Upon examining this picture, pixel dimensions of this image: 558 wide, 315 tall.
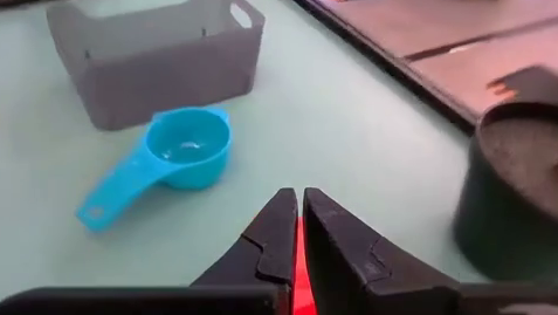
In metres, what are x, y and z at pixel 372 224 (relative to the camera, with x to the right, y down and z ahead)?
(0.076, 0.054, 0.313)

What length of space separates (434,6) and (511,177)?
2.71m

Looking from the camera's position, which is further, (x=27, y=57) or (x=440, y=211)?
(x=27, y=57)

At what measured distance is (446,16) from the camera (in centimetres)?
246.4

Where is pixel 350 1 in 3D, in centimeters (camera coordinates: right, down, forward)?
(47.5, -103.9, 252.0)

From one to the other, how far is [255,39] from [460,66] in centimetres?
197.6

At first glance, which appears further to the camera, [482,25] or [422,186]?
[482,25]

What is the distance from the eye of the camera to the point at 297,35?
0.53 m

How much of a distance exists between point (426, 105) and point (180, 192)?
28.7 cm

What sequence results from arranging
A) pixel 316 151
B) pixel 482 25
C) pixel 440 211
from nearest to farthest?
pixel 440 211, pixel 316 151, pixel 482 25

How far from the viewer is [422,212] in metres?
0.33

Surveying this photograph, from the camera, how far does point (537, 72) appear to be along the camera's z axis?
2.05 meters

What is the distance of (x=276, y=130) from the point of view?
384 mm

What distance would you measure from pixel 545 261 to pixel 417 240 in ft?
0.29

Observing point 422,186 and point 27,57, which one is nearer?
point 422,186

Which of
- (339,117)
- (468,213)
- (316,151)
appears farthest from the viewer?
(339,117)

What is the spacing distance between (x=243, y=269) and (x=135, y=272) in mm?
234

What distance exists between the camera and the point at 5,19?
501mm

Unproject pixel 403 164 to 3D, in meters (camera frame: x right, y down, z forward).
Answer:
(0.117, 0.006, 0.365)

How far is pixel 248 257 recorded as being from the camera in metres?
0.07

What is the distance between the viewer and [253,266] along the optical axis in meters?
0.06

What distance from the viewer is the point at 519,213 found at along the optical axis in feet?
0.72

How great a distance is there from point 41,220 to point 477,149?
31.7cm
